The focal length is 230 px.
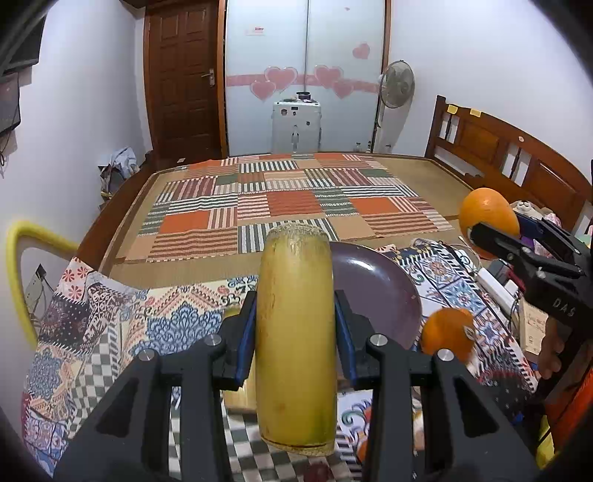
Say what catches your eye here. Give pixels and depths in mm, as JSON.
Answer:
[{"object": "patterned cloth", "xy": [122, 319], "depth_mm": 229}, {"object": "large orange", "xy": [487, 211], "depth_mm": 126}]

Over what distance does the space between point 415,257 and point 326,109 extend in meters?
1.93

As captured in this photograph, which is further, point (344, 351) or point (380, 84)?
point (380, 84)

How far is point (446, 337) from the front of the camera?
17.1 centimetres

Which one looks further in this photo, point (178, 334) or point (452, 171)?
point (452, 171)

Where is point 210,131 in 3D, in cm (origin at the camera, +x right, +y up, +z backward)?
(-96.7, 119.6, -221.5)

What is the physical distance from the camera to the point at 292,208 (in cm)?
77.8

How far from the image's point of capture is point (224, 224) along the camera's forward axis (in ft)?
2.28

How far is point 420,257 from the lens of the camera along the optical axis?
1.091 ft

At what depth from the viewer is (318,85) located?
168.1 centimetres

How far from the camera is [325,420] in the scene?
0.241 feet

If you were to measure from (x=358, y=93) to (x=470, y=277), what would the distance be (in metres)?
2.08

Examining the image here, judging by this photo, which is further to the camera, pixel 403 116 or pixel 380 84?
pixel 403 116

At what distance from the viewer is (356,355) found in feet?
0.23

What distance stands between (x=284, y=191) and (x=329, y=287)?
0.81 meters

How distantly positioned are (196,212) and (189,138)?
6.514 feet

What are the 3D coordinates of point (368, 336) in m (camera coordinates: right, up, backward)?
(0.028, -0.038, -0.080)

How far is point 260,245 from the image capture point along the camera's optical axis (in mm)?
624
